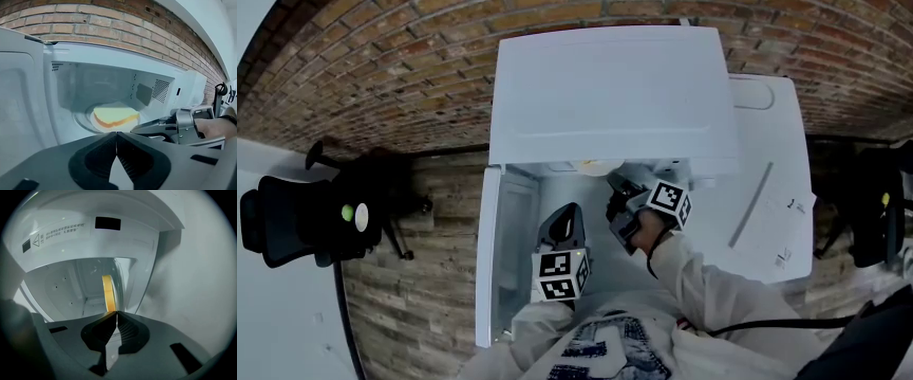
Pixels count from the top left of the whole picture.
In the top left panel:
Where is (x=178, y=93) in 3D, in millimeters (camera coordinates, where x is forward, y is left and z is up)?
(219, -178, 2)

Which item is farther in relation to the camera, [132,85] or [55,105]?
[132,85]

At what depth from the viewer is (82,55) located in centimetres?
11.9

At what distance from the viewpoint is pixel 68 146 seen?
0.065 meters

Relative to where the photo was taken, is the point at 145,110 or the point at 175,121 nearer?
the point at 175,121

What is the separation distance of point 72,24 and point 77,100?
37.7 cm

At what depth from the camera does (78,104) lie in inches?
13.05

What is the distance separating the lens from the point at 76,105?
32.0 cm

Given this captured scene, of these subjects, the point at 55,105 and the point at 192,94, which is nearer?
the point at 55,105

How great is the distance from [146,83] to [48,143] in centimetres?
35.5

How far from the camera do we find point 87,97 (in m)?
0.397

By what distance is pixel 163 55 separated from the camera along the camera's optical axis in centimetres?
49.1

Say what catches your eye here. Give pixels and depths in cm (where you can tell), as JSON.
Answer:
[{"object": "plate", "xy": [83, 118], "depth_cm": 26.3}, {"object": "bread slice", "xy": [114, 116]}]

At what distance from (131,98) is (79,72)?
0.288 meters

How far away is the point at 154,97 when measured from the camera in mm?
277

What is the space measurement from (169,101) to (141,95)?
0.488ft

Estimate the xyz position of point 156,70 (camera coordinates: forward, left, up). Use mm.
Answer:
(169, -83, 52)

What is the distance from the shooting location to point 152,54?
466mm
